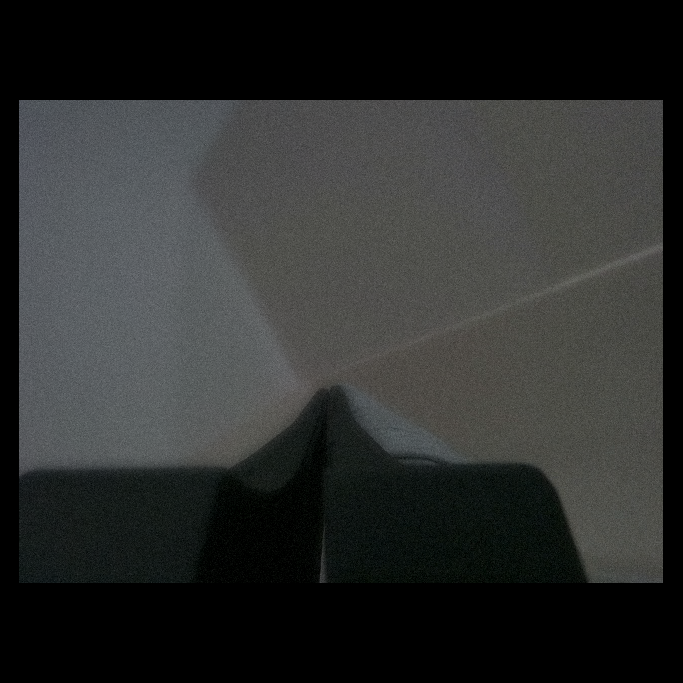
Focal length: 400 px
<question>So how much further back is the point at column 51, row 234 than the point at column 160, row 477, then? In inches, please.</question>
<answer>Around 27.9 in.</answer>
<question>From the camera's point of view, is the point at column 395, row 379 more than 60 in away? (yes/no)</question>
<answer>No.</answer>
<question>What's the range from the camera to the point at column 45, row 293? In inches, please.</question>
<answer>Around 28.3 in.</answer>
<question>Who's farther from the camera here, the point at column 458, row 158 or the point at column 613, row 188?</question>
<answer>The point at column 458, row 158.</answer>
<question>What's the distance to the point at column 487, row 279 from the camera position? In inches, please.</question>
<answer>Around 26.5 in.</answer>
